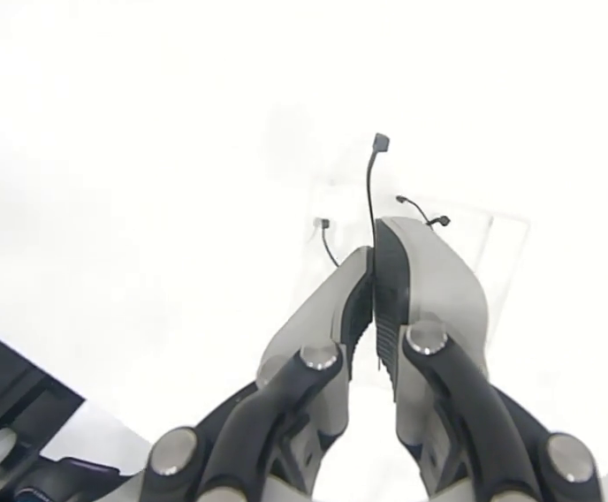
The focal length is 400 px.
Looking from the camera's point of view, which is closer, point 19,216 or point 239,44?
point 239,44

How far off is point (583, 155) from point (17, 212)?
11.74 inches

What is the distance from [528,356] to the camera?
204mm

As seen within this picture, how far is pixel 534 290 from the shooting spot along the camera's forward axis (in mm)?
193

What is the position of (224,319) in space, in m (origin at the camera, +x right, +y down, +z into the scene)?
(-0.042, 0.039, 0.237)

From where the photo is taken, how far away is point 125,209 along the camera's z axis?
0.230 metres

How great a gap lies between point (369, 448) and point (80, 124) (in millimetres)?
242

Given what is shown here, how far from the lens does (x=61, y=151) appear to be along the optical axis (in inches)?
9.00

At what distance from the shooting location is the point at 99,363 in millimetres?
263

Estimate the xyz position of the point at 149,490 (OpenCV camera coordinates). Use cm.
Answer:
(-2.5, 4.0, 7.3)

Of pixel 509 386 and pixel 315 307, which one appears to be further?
pixel 509 386

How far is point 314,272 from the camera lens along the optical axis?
21.7 cm

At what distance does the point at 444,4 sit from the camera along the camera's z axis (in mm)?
168

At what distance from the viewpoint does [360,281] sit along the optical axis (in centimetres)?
11.1

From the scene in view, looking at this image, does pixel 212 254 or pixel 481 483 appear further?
pixel 212 254

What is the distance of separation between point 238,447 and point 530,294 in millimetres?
182

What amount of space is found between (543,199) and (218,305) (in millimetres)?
185

